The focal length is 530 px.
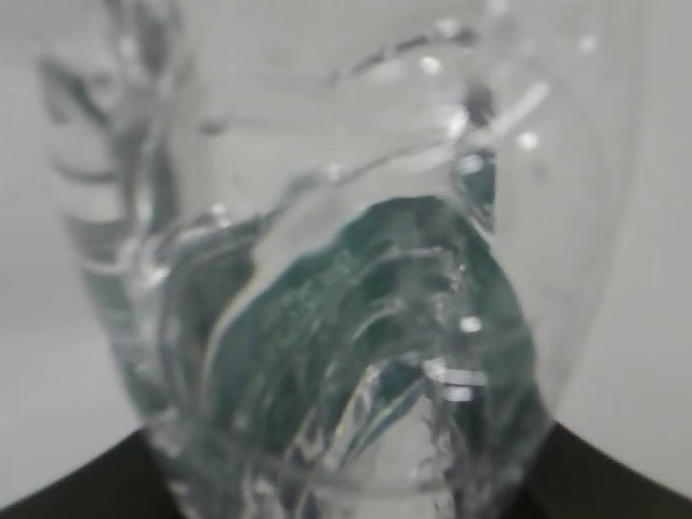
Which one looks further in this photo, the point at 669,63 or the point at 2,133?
the point at 669,63

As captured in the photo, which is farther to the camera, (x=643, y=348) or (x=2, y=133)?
(x=643, y=348)

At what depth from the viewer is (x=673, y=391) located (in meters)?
0.345

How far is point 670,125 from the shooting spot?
1.227 ft

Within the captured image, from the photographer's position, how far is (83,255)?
24.3 centimetres

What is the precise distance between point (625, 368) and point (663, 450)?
55mm

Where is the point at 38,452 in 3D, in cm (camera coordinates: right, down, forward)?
(-14.3, 9.8, 24.6)

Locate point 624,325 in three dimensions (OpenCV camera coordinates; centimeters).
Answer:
(18.3, 5.7, 35.5)

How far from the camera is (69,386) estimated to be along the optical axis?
0.251 m

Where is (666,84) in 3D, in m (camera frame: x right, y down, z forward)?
(0.225, -0.110, 0.379)

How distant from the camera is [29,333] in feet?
0.758

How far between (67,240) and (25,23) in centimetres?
8.9

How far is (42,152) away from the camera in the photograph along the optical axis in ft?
0.723

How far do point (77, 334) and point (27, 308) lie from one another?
0.091 feet

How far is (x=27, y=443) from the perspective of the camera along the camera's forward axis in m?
0.241

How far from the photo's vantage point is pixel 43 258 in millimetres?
229

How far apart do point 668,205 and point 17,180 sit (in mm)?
379

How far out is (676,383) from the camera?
13.59 inches

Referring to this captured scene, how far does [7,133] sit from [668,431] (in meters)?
0.400

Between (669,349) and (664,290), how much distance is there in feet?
0.126

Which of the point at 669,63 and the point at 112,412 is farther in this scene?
the point at 669,63
